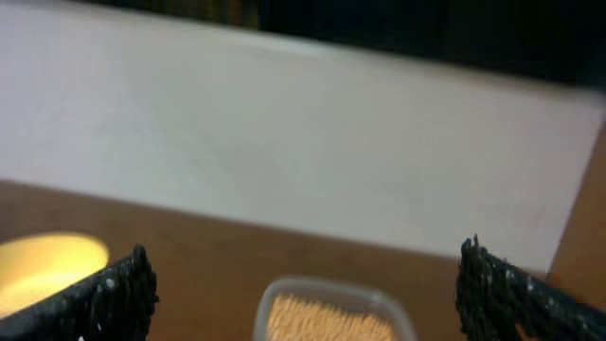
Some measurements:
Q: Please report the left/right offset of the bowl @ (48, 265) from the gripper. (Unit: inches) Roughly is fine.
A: 11 in to the left
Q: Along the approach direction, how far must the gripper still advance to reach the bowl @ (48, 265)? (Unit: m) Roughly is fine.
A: 0.18 m
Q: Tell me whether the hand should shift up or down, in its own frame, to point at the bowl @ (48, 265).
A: down
